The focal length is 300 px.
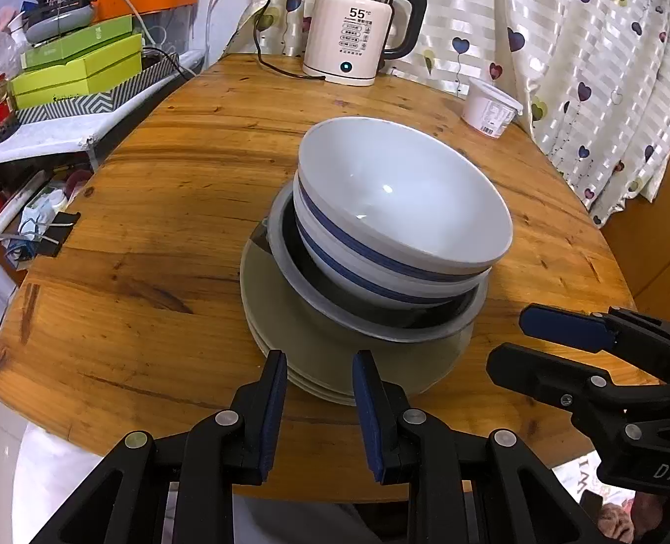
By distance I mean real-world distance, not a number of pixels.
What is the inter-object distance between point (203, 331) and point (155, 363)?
37 millimetres

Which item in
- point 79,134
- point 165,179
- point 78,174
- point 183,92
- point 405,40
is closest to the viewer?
point 165,179

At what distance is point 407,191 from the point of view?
0.579 feet

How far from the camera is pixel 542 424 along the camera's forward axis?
0.175 m

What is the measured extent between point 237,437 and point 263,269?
0.357ft

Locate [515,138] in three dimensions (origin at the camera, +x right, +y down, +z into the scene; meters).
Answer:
(0.417, -0.307, 0.556)

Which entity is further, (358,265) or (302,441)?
(302,441)

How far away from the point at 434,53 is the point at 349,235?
75.6cm

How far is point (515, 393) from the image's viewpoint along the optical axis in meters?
0.187

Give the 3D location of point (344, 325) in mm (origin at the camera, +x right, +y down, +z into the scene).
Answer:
(4, 22, 123)

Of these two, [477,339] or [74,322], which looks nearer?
[74,322]

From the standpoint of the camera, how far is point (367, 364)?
4.23 inches

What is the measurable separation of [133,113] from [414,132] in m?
0.470

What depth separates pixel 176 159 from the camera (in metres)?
0.265

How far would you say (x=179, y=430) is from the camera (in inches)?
5.27

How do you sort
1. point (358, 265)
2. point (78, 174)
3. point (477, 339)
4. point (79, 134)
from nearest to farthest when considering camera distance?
point (358, 265) < point (477, 339) < point (79, 134) < point (78, 174)

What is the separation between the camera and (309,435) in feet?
0.490

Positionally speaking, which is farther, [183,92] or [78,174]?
[78,174]

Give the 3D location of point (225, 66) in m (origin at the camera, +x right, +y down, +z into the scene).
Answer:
(-0.206, -0.407, 0.468)

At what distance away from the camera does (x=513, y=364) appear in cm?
10.3

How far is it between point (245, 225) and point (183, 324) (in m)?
0.093

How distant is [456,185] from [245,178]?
0.186m

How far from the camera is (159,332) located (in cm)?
16.4
